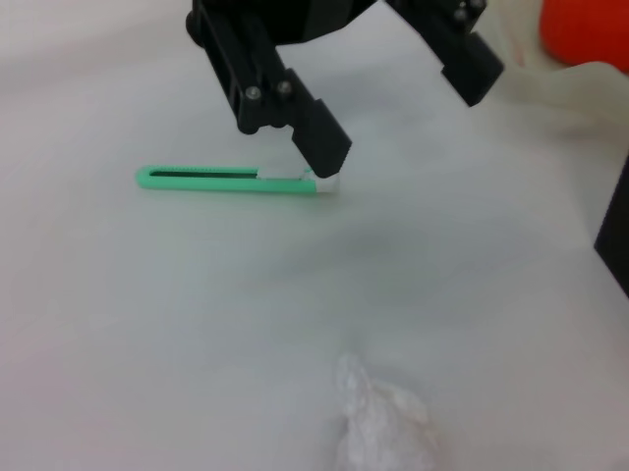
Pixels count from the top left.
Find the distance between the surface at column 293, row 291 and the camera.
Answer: around 30.7 centimetres
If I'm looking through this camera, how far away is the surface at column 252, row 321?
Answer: around 29.8 centimetres
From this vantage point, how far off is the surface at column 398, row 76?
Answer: around 41.6 centimetres
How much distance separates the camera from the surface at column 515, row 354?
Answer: around 27.1 centimetres
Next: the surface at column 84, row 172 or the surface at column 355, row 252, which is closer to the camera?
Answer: the surface at column 355, row 252
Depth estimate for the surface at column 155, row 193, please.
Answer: around 36.6 centimetres
